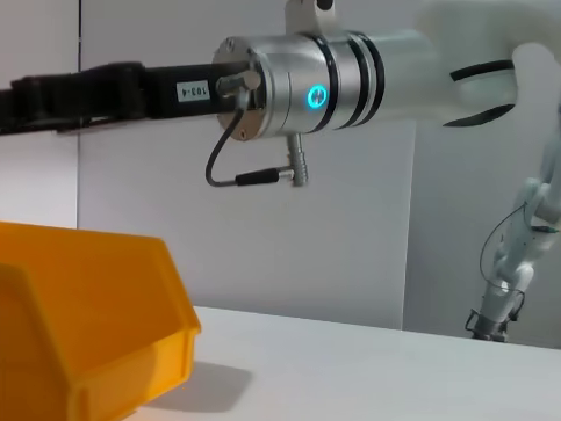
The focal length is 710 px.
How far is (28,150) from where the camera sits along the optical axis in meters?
0.755

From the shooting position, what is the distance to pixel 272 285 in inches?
32.21

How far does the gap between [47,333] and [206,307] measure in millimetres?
437

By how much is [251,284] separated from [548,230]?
1164mm

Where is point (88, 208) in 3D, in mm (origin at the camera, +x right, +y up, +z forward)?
(-233, 3, 854)

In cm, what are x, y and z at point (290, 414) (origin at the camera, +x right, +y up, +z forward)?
(0.7, -14.6, 50.6)

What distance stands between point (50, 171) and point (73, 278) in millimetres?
317

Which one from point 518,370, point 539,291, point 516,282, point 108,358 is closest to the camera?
point 108,358

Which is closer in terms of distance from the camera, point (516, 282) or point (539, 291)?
point (516, 282)

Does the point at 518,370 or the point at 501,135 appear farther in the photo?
the point at 501,135

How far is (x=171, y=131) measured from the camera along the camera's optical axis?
825 mm

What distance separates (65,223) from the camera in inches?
32.95

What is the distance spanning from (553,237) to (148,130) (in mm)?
1253

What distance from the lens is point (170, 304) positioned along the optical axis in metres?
0.489

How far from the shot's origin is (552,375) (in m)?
0.627

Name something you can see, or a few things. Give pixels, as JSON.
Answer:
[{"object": "bin", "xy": [59, 325]}]

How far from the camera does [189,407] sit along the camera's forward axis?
1.667 ft

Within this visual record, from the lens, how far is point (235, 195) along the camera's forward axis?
817mm
